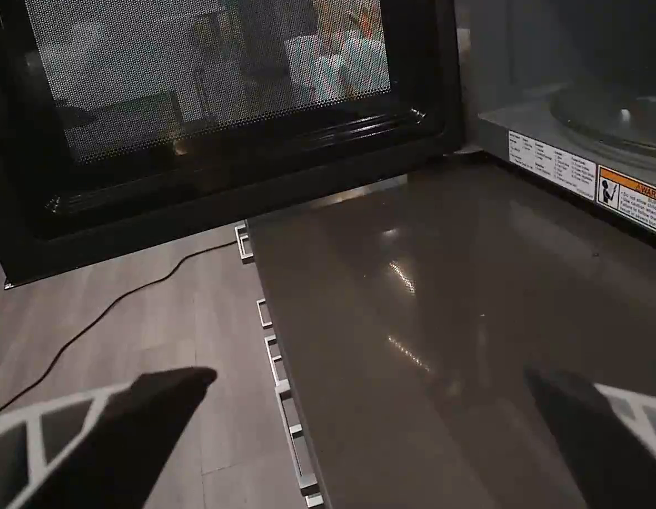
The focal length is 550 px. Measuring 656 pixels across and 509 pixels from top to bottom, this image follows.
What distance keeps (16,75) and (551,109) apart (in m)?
0.420

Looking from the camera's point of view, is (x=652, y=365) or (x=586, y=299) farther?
(x=586, y=299)

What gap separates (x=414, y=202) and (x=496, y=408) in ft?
0.817

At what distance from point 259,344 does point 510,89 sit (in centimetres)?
144.8

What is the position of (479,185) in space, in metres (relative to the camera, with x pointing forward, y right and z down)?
(0.466, 0.133, -0.061)

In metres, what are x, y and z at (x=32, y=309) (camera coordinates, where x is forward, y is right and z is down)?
(2.329, -1.289, 0.241)

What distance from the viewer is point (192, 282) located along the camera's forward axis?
2.293 metres

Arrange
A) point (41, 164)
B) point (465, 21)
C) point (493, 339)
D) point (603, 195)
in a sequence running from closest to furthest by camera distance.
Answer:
point (493, 339)
point (603, 195)
point (41, 164)
point (465, 21)

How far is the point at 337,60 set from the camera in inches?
18.00

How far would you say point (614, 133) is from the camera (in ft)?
1.182

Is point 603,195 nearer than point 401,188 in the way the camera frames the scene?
Yes

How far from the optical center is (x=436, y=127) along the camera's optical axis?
49.9 centimetres

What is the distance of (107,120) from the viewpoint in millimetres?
411

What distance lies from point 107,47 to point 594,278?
0.375 m

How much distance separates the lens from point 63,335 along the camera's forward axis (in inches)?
81.83

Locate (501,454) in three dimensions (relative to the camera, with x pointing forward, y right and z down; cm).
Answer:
(21.2, 6.9, 8.1)

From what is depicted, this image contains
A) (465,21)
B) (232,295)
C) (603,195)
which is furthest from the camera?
(232,295)

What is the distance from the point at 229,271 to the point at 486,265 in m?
2.053

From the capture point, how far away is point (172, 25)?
404 mm

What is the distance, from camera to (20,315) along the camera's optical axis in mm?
2297

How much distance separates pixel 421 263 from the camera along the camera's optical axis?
0.363 m

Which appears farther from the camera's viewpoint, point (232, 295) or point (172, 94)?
point (232, 295)

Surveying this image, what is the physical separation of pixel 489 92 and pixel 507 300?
268 mm
